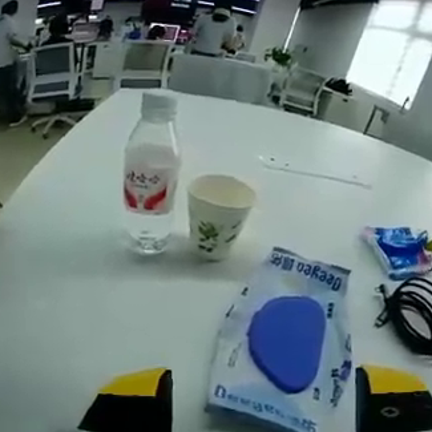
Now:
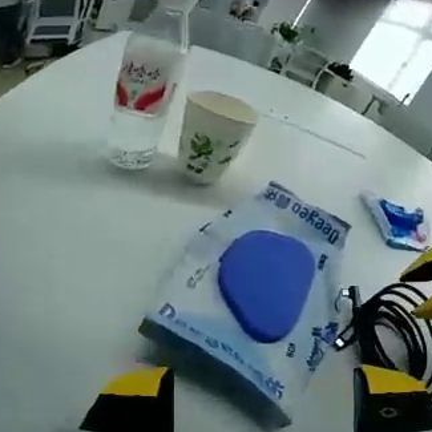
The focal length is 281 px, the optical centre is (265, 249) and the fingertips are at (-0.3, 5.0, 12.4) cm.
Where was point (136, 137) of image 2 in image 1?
[150, 230]
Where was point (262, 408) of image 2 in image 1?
out of view
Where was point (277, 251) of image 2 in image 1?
[291, 313]
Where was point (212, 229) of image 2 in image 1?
[235, 311]
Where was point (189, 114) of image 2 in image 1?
[192, 205]
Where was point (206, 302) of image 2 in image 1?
[245, 374]
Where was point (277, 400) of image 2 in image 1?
out of view
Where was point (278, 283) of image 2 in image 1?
[297, 340]
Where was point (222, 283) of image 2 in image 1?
[254, 354]
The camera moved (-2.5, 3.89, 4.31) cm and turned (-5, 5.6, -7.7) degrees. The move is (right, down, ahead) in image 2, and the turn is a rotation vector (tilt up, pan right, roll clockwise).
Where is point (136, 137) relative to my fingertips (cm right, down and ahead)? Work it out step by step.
In image 1: (150, 230)
Lens distortion: too large to triangulate
Depth ≈ 21.8 cm
Right of the camera ≈ -11.5 cm
Down from the camera ≈ -10.0 cm
Offset = (right, down, depth) − fingertips = (-11.5, -10.0, 21.8) − (-0.3, 5.0, 12.4) = (-11.2, -15.0, 9.4) cm
If I closed now, would that point be between the fingertips? no
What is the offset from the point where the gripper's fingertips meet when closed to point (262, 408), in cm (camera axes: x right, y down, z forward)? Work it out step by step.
In image 1: out of view, so can't triangulate
Depth ≈ 15.5 cm
Right of the camera ≈ -0.2 cm
Down from the camera ≈ 9.9 cm
Offset = (right, down, depth) − fingertips = (-0.2, 9.9, 15.5) − (-0.3, 5.0, 12.4) = (0.1, 4.9, 3.1) cm
If I closed now, would that point be between the fingertips? no
